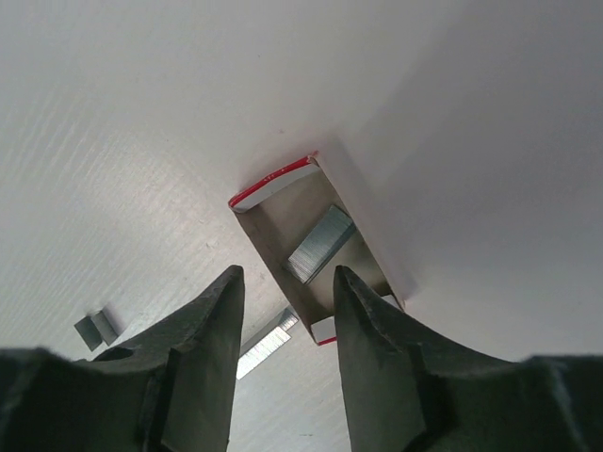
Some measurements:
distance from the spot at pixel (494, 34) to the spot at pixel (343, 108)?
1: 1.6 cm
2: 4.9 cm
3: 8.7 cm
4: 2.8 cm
2
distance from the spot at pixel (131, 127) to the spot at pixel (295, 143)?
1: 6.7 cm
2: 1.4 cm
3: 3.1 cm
1
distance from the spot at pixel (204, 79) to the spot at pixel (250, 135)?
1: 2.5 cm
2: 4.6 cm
1
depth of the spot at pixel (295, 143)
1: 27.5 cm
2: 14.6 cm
2
